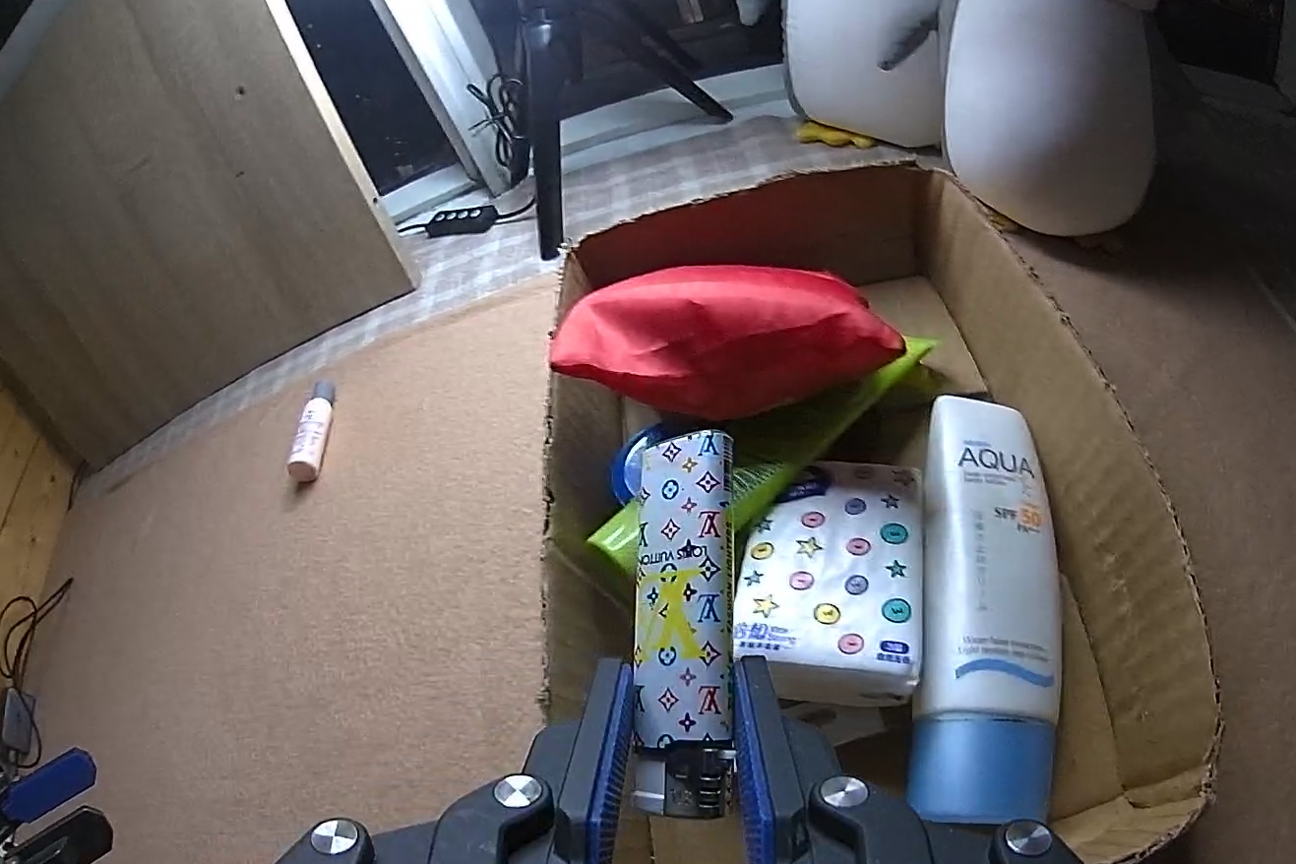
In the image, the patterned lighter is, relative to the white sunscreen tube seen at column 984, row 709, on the left.
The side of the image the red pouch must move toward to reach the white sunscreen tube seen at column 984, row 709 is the right.
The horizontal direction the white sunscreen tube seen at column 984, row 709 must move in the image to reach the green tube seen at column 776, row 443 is left.
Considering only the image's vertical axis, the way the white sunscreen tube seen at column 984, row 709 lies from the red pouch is down.
